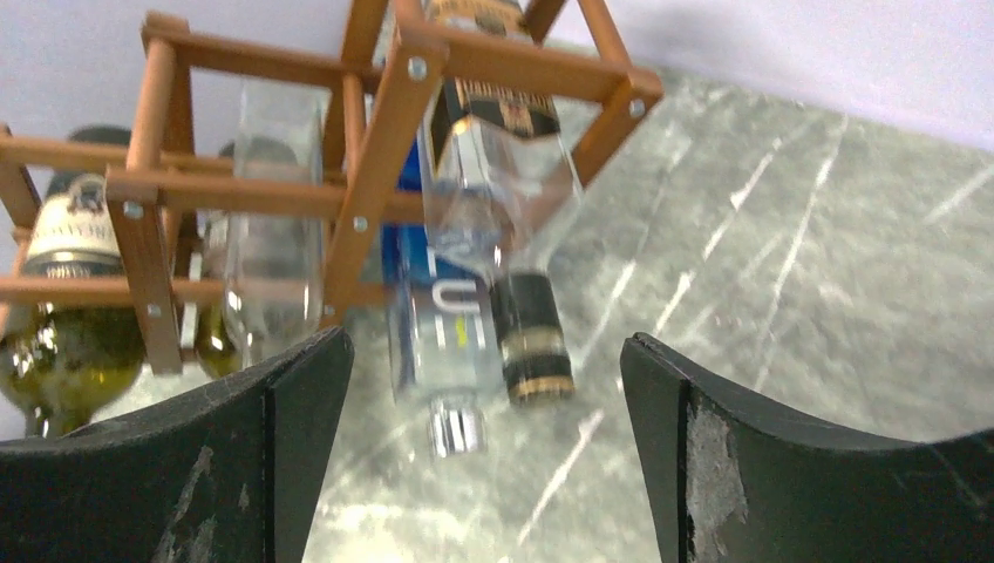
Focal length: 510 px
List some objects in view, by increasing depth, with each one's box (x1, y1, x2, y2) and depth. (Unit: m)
1. clear glass bottle: [418, 0, 583, 403]; 0.225 m
2. brown wooden wine rack: [0, 0, 663, 374]; 0.235 m
3. clear glass bottle: [223, 80, 324, 367]; 0.286 m
4. clear glass bottle: [382, 151, 502, 457]; 0.291 m
5. green wine bottle: [0, 127, 145, 437]; 0.314 m
6. green wine bottle: [193, 143, 241, 379]; 0.358 m

